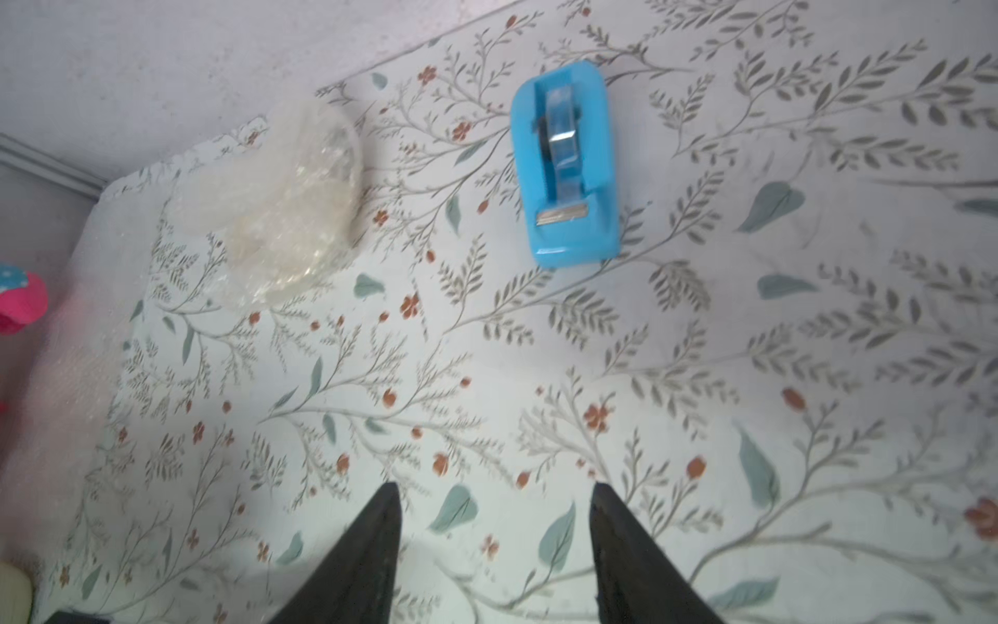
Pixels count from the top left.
width of the blue tape dispenser seen at 559,113 in mm?
53 mm.
How much distance separates the camera from the blue tape dispenser seen at 559,113 in mm?
182 mm.
